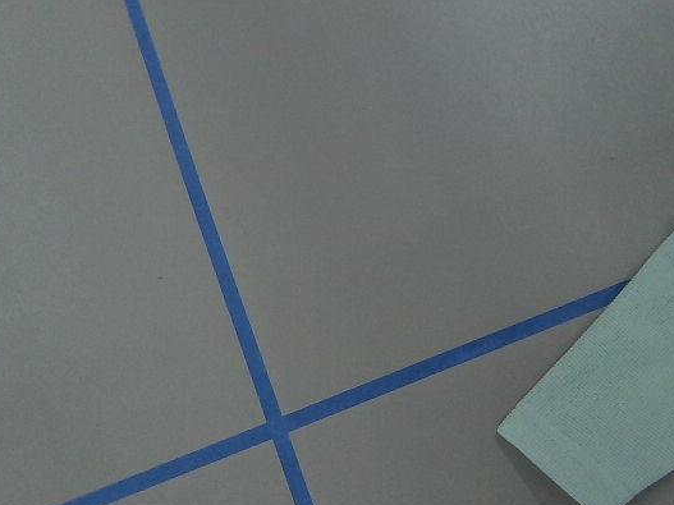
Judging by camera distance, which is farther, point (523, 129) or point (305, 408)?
point (523, 129)

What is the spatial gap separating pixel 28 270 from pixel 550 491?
348mm

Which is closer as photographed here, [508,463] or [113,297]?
[508,463]

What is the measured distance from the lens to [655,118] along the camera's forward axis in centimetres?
39.0

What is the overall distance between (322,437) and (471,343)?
0.11 metres

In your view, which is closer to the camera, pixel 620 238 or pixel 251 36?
pixel 620 238

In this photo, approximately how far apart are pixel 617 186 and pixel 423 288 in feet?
0.46

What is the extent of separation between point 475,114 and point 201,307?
0.22 metres

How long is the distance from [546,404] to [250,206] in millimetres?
218

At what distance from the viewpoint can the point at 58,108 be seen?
0.41m

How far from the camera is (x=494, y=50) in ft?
1.33

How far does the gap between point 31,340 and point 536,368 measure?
312mm

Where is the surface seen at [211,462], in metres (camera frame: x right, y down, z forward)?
(-0.074, 0.125, 0.349)

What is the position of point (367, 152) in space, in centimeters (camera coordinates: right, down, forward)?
(2.0, -6.5, 39.2)

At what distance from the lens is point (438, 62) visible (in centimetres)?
40.6

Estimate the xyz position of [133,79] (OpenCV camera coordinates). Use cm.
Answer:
(-14.0, -11.9, 41.2)

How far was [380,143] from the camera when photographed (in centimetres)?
39.3

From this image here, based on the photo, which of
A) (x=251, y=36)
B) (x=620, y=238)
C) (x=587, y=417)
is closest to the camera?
(x=587, y=417)

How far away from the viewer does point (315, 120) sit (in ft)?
1.31

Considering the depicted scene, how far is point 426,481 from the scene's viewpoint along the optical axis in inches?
13.48

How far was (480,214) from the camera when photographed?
37.9 cm

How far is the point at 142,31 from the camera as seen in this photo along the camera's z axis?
16.54 inches

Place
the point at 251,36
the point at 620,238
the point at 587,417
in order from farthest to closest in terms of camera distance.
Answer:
1. the point at 251,36
2. the point at 620,238
3. the point at 587,417
